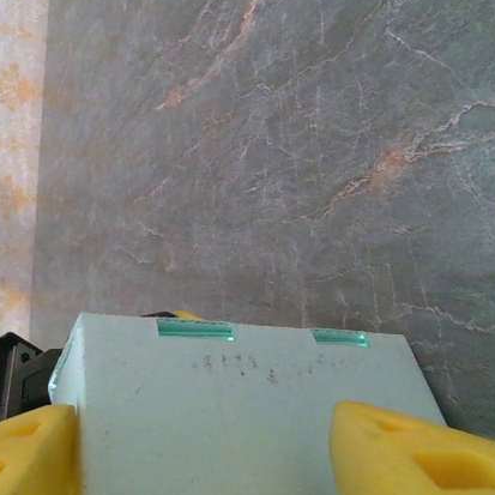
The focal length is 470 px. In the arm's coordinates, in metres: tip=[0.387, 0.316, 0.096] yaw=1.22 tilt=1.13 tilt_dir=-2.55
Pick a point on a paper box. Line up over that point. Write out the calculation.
Paper box: at (243, 379)
Spot straight below the gripper: (208, 425)
Error right in the image ≈ -0.002 m
Error up in the image ≈ 0.008 m
Image right, in the arm's axes = (cos(yaw), sin(yaw)) = (cos(1.22), sin(1.22)) = (0.344, 0.939)
Image up, in the arm's axes = (-sin(yaw), cos(yaw)) = (-0.939, 0.344)
Move = error right × image right + error up × image up = -0.002 × (0.344, 0.939) + 0.008 × (-0.939, 0.344) = (-0.008, 0.001) m
New position = tip + move = (0.387, 0.316) + (-0.008, 0.001) = (0.379, 0.317) m
Distance to move = √((-0.008)² + 0.001²) = 0.008 m
Lined up before moving (within 0.02 m)? 0.008 < 0.02, so yes
